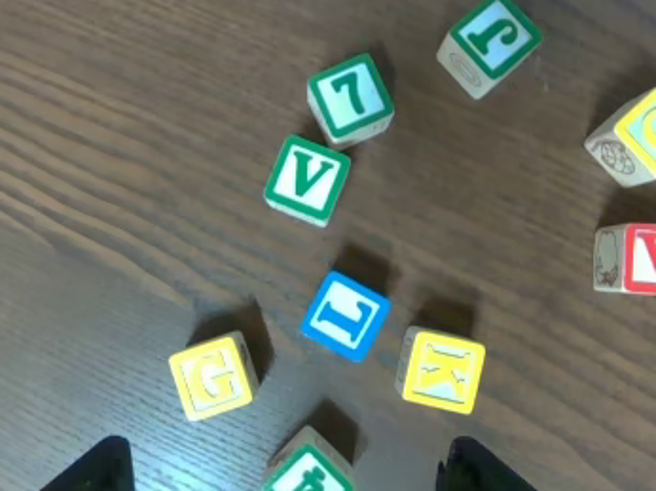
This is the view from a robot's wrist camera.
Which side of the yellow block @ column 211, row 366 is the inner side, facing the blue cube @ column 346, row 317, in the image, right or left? right
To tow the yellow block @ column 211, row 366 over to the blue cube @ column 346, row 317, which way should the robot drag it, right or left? right
